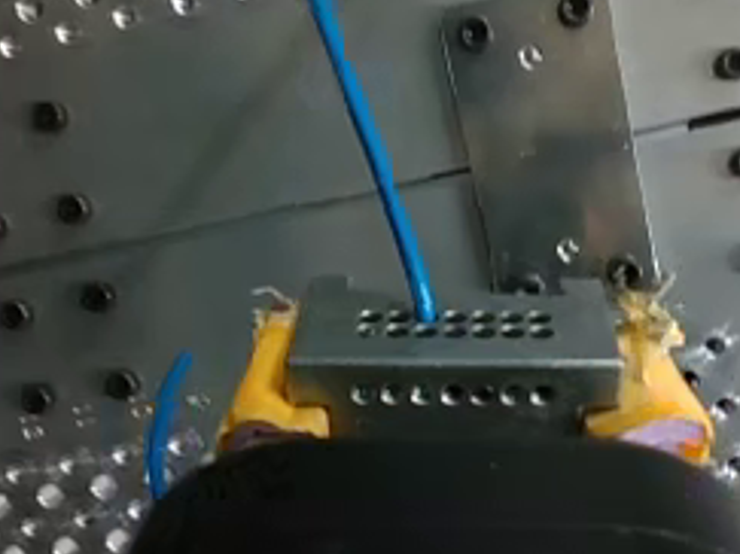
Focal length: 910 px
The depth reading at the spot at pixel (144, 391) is 317 mm.
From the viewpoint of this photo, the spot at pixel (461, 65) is 278 mm away.
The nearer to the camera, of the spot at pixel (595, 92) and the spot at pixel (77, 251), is the spot at pixel (595, 92).
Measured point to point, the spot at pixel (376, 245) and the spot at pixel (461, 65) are 62 mm apart.
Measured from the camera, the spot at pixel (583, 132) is 273 mm away.
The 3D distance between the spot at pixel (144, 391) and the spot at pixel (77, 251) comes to 52 mm.
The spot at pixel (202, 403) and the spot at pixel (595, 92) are 164 mm apart.
